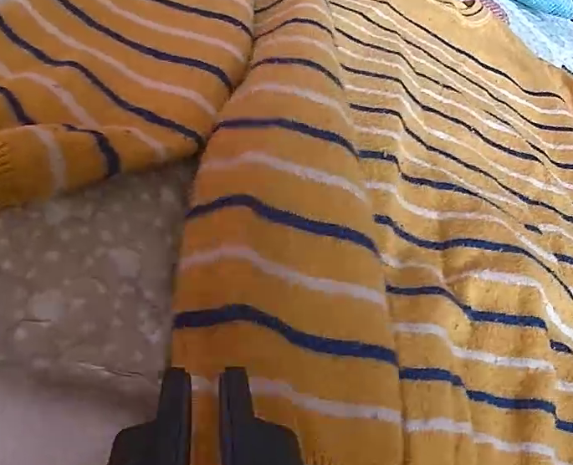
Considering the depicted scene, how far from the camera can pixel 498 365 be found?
8.45 inches

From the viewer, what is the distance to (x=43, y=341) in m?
0.14

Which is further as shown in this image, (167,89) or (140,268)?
(167,89)

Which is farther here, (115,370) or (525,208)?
(525,208)

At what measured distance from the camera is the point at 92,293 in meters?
0.16

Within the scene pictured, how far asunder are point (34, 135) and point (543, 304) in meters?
0.24

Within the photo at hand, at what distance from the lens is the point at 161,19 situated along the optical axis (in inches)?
9.66

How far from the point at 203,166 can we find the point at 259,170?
0.078 feet

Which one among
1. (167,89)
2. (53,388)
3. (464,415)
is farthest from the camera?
(167,89)

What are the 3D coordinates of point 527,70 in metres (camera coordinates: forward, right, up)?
(0.450, 0.241, 0.157)

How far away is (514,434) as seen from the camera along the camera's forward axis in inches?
7.72

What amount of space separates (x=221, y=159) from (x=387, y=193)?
3.70 inches

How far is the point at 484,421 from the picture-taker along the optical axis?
7.64 inches

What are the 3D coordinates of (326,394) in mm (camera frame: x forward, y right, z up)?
(154, 13, -50)

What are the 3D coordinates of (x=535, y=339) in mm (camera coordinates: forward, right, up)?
(225, 122, -50)

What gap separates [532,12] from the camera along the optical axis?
2.375 feet

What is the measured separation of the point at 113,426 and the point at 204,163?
0.344ft

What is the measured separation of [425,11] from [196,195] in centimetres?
34.7

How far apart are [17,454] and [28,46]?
0.561 feet

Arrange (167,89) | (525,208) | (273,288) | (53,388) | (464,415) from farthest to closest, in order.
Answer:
1. (525,208)
2. (167,89)
3. (464,415)
4. (273,288)
5. (53,388)

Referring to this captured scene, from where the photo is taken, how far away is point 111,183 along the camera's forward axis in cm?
18.6

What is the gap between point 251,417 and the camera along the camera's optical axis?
3.79 inches
